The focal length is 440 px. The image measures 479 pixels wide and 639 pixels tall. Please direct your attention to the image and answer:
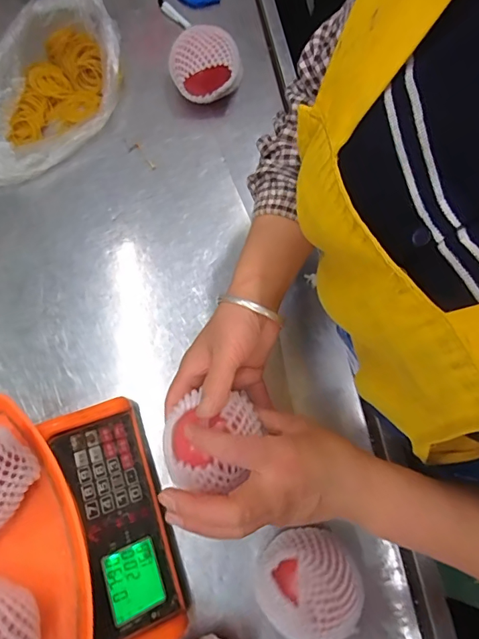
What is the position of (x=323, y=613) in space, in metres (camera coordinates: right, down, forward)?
(0.073, 0.258, 0.406)

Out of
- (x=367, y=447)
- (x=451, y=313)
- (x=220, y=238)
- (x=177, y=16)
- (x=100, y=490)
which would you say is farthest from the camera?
(x=177, y=16)

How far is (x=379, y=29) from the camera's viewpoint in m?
0.23

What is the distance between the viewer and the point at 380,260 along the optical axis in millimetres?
239

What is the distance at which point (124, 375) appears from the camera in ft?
1.73

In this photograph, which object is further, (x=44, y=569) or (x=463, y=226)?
(x=44, y=569)

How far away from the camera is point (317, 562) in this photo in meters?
0.41

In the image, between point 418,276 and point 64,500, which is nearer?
point 418,276

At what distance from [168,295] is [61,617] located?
1.111 feet

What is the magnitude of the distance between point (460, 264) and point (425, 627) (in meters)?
0.44

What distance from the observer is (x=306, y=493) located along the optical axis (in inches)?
12.51

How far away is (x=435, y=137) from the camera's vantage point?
218 millimetres

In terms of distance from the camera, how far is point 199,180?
0.59 metres

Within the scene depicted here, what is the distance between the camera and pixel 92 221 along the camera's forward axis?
0.57 metres

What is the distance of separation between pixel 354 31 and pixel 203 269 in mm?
356

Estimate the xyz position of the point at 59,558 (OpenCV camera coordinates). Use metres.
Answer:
(-0.154, 0.202, 0.370)

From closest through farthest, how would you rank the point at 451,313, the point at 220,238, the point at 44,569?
the point at 451,313 < the point at 44,569 < the point at 220,238

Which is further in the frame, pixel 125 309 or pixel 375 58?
pixel 125 309

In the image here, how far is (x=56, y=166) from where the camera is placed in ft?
1.91

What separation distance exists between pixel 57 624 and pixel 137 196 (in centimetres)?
47.2

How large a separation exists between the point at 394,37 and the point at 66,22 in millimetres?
538

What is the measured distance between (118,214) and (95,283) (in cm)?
10.1

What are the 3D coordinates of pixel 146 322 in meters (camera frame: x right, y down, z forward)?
(-0.117, 0.003, 0.537)
